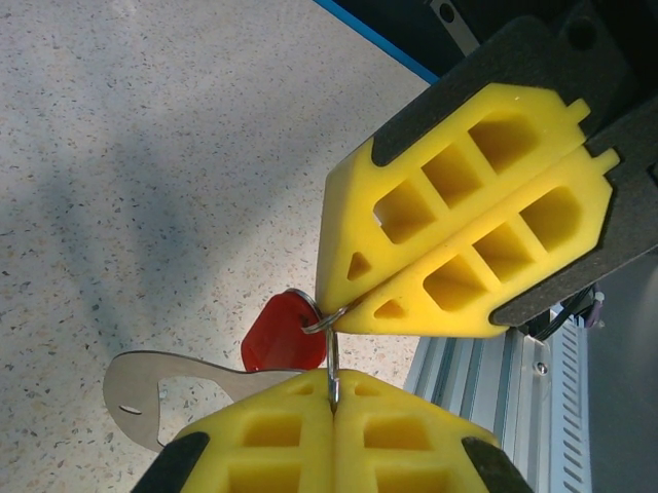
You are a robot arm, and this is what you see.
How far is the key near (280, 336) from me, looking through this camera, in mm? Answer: 108 mm
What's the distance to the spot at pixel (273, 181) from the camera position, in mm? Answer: 340 mm
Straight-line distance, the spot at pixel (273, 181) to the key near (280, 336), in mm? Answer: 247 mm
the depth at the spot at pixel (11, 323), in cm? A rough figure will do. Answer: 20 cm
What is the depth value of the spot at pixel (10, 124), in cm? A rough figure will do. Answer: 27 cm
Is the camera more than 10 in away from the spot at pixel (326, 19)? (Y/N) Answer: Y
